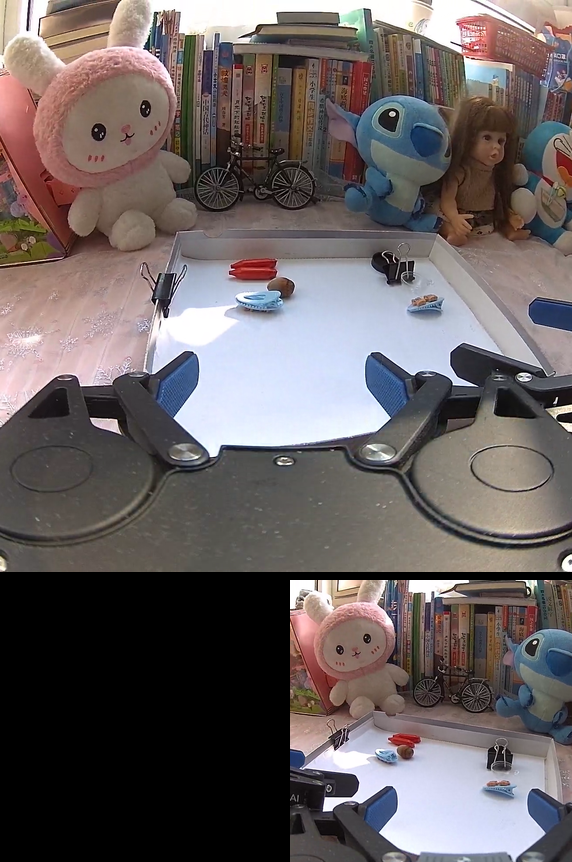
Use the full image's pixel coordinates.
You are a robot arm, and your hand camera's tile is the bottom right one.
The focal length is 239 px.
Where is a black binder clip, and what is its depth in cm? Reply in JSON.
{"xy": [499, 755], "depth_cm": 31.1}
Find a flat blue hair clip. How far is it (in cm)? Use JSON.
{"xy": [499, 787], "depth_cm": 26.4}
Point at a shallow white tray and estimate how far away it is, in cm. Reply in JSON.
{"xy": [550, 772], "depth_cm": 28.2}
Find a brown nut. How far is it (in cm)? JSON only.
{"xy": [405, 751], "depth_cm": 31.8}
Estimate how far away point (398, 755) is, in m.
0.329
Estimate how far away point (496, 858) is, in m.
0.056
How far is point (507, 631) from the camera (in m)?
0.477
